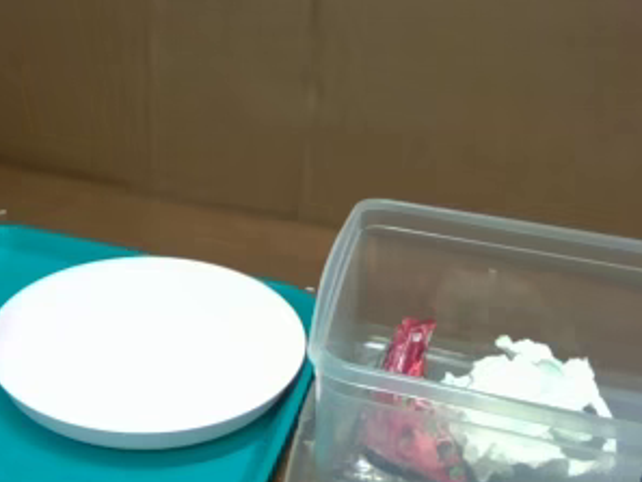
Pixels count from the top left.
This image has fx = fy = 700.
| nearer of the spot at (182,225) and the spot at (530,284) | The spot at (530,284) |
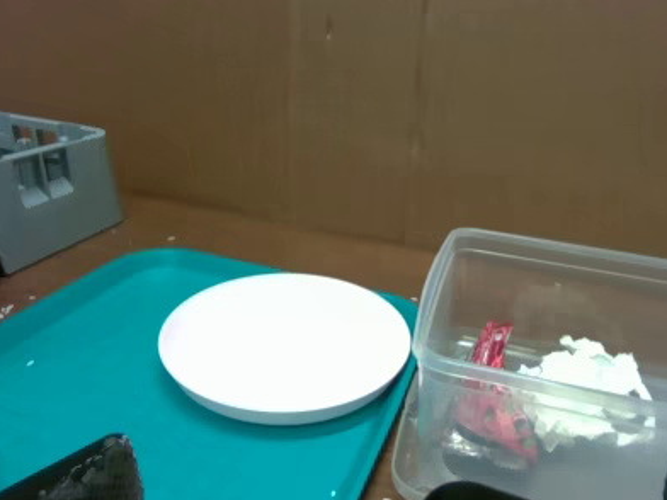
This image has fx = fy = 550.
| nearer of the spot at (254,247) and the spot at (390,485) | The spot at (390,485) |
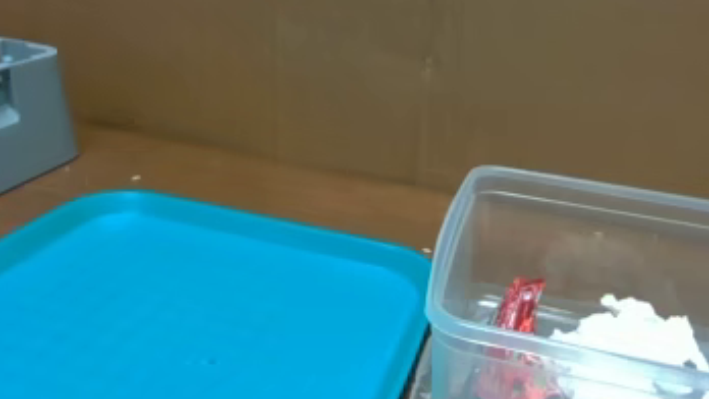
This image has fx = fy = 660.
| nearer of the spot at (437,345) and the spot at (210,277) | The spot at (437,345) |
